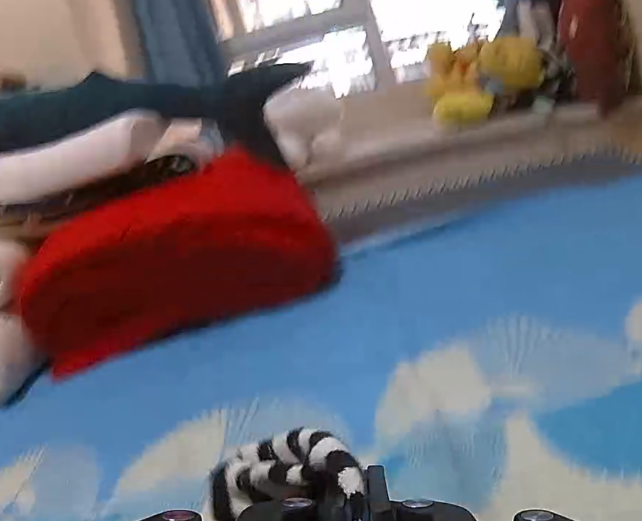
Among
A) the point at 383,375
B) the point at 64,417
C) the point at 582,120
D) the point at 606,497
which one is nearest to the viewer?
the point at 606,497

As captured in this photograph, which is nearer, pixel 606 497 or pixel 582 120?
pixel 606 497

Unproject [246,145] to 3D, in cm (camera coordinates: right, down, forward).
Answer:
(-15.0, -23.4, 108.0)

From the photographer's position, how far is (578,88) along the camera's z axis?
50.36 inches

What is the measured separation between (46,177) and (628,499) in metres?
1.054

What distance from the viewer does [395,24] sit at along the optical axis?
7.027 feet

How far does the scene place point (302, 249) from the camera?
35.54 inches

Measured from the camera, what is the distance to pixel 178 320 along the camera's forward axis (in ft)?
2.915

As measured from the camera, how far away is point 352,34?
7.151ft

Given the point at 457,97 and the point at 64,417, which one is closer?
the point at 64,417

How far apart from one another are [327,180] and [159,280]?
0.540m

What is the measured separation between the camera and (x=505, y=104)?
4.366 feet

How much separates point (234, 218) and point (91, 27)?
4.526 feet

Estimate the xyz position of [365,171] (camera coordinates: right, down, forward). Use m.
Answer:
(0.102, -0.212, 1.274)

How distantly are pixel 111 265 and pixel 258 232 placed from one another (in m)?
0.249

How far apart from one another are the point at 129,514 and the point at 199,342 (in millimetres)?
406

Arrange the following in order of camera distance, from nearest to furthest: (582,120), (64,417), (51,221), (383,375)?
(383,375), (64,417), (51,221), (582,120)

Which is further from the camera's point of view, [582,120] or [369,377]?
[582,120]

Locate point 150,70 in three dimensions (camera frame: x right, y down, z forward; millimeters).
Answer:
(-741, -847, 2201)

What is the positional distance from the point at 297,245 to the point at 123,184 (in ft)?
1.195

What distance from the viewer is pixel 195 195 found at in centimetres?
89.8

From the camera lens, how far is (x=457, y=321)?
0.662 meters

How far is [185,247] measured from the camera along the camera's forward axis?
848 millimetres
